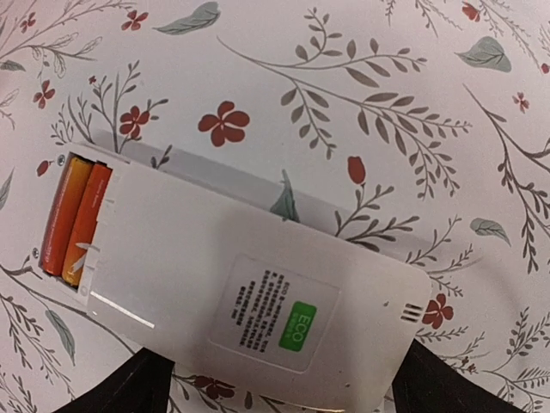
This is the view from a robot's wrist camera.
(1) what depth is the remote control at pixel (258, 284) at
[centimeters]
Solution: 7.8 cm
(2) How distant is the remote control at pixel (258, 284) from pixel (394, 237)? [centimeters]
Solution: 5.0 cm
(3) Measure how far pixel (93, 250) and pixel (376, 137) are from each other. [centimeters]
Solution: 10.2 cm
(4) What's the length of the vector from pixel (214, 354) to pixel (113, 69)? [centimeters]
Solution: 11.3 cm
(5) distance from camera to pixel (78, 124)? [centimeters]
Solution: 9.9 cm
